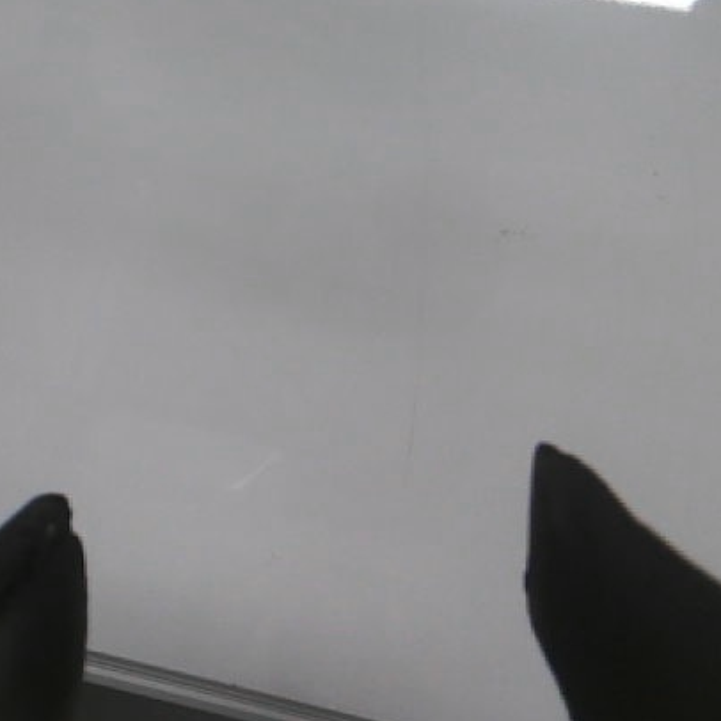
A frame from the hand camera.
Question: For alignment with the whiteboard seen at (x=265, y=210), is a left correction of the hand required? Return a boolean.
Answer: True

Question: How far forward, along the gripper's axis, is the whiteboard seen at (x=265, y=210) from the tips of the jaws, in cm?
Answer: 23.4

